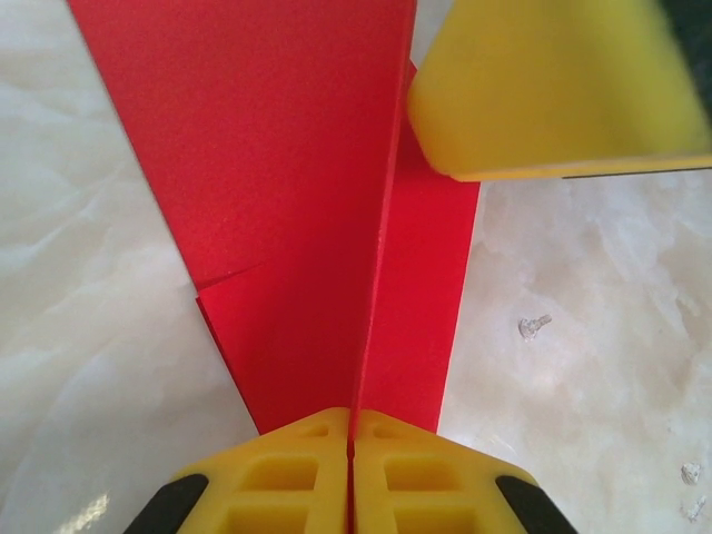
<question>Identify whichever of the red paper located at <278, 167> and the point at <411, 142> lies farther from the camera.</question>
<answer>That would be the point at <411, 142>.</answer>
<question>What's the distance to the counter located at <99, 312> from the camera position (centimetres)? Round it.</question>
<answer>Maybe 10 cm.</answer>
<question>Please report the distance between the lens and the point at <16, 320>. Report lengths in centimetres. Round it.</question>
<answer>About 9 cm.</answer>
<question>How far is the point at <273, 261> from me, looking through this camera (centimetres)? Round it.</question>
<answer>Around 11 cm.</answer>
